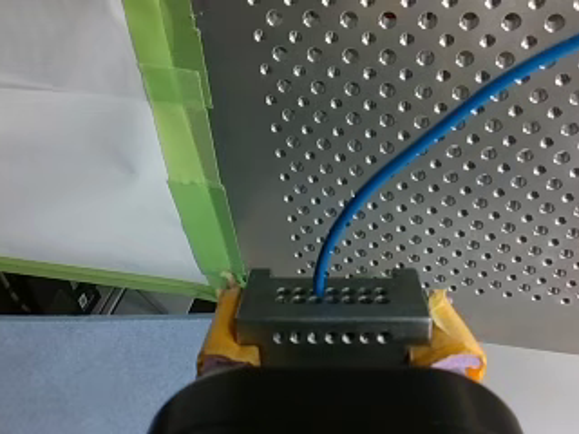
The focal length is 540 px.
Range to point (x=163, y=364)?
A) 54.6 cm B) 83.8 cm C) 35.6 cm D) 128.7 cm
A

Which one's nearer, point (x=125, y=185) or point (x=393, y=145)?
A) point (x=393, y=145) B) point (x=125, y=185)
A

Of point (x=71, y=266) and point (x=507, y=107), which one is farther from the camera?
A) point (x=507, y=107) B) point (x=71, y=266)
B

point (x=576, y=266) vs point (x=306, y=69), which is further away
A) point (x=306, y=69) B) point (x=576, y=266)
B

